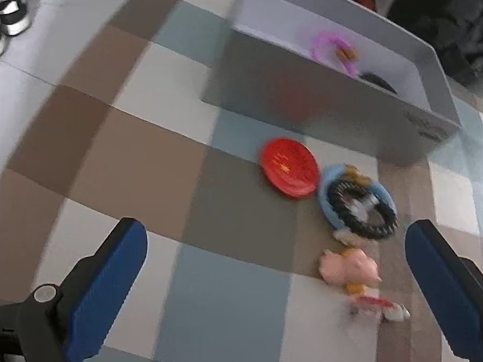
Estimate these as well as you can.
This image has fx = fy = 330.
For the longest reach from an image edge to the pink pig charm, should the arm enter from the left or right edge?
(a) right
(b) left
b
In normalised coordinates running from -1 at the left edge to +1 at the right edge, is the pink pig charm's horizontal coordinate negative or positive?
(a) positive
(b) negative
a
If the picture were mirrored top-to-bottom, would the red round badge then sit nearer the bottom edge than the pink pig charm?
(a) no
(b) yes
b
